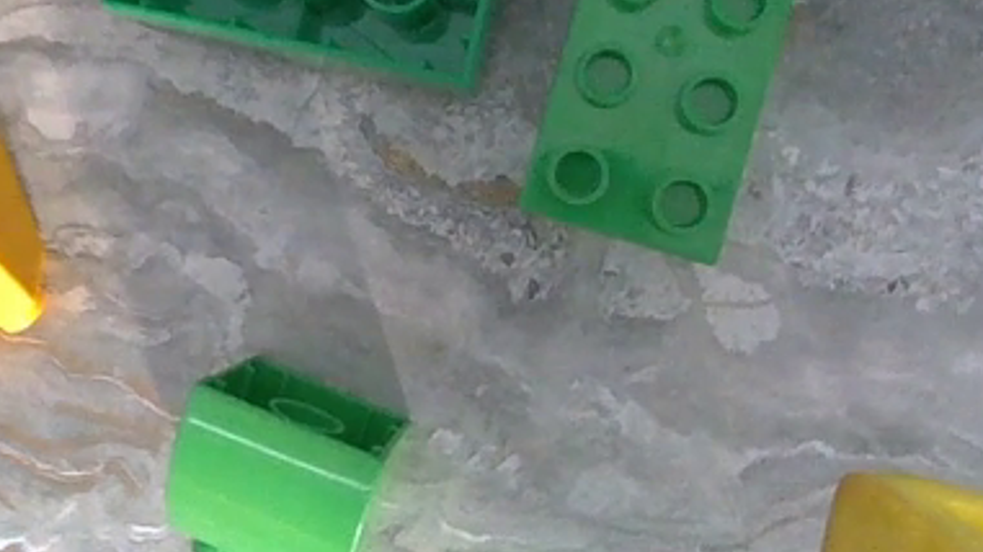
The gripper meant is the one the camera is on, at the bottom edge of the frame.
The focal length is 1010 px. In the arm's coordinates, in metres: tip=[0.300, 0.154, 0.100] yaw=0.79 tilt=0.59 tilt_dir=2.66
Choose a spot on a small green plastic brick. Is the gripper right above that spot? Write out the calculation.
Small green plastic brick: at (285, 478)
Going straight down, the gripper lands at: (469, 407)
Offset right in the picture ~ -0.025 m
Offset up in the picture ~ -0.006 m
Picture right, in the arm's axes = (cos(yaw), sin(yaw)) = (cos(0.79), sin(0.79)) = (0.704, 0.710)
Picture up, in the arm's axes = (-sin(yaw), cos(yaw)) = (-0.710, 0.704)
Move = offset right * picture right + offset up * picture up = -0.025 * (0.704, 0.710) + (-0.006) * (-0.710, 0.704) = (-0.013, -0.022) m
Target = tip + move = (0.300, 0.154) + (-0.013, -0.022) = (0.287, 0.132) m
Distance to move = sqrt((-0.013)**2 + (-0.022)**2) = 0.026 m
Lined up (within 0.02 m)? 0.026 >= 0.02, so no
